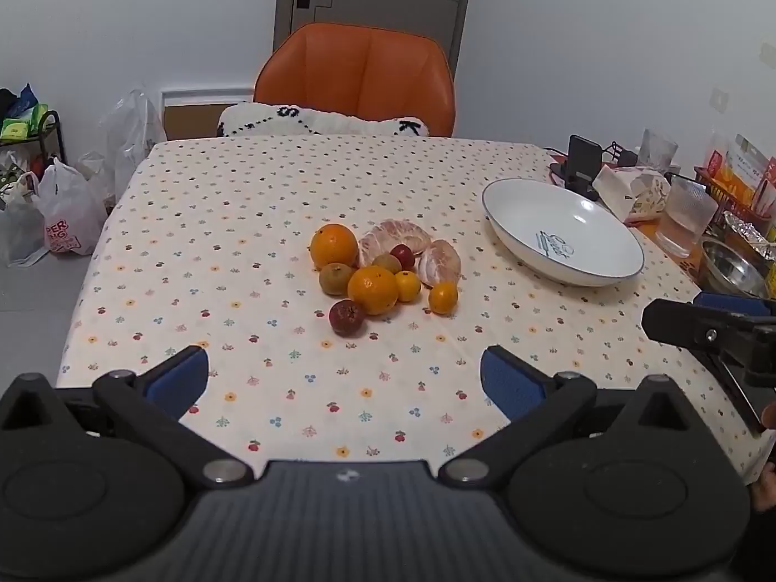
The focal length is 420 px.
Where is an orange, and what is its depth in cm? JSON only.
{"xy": [373, 290], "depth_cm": 31.5}
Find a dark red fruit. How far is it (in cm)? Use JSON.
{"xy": [345, 317], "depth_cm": 30.0}
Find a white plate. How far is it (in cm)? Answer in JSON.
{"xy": [562, 234], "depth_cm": 46.8}
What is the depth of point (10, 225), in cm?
124.4
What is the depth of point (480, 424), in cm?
25.1
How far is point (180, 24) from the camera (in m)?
1.472
